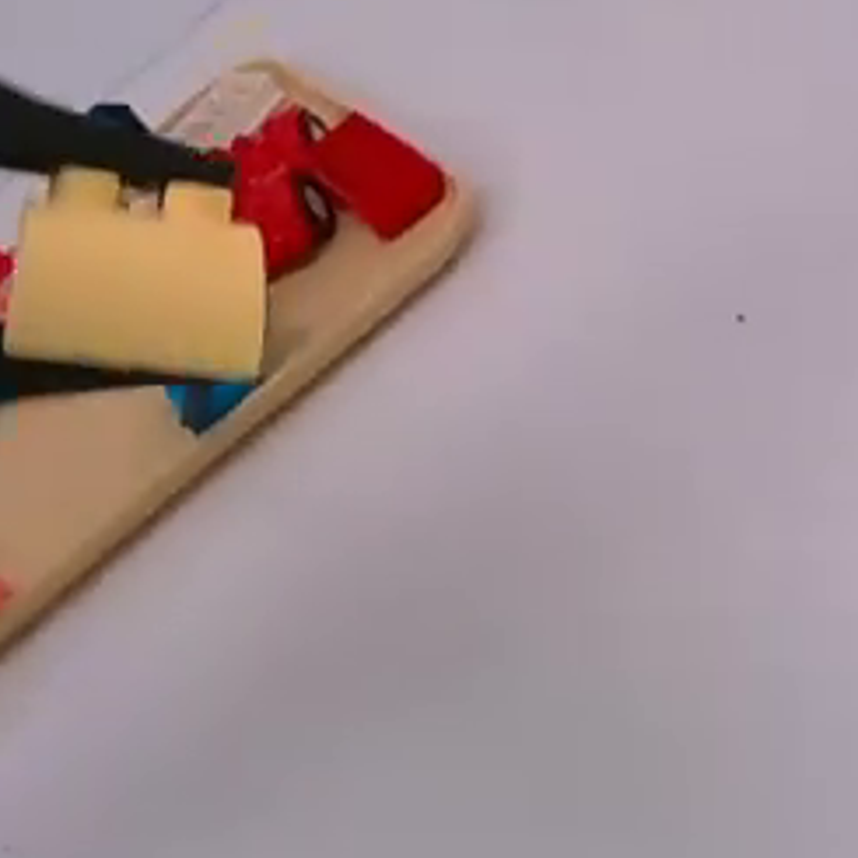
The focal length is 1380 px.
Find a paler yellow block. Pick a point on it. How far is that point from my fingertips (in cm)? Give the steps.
Where the fingertips would meet: at (423, 793), depth ≈ 9.5 cm
Paler yellow block: at (117, 288), depth ≈ 17.5 cm
Ahead = object depth - fingertip depth = 17.5 - 9.5 = 8.0 cm
Right of the fingertips ≈ -3.8 cm
Down from the fingertips ≈ -3.5 cm
Distance = √(ahead² + right² + down²) = √(8.0² + (-3.8)² + (-3.5)²) = 9.5 cm
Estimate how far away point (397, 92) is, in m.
0.617
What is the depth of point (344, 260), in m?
0.528
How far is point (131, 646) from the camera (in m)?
0.437
